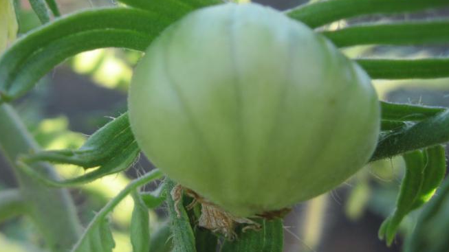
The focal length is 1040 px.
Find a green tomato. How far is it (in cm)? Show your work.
Location: (252, 108)
Endpoints: (133, 79), (376, 139)
Span in pixels = √((376 - 133)² + (139 - 79)²) = 250 px
Actual span ≈ 2.8 cm
Depth = focal length × actual span / span in pixels = 1040 × 2.8 / 250 = 11.6 cm
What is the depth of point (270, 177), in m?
0.12
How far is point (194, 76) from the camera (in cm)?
11.3
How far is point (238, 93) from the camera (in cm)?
11.2
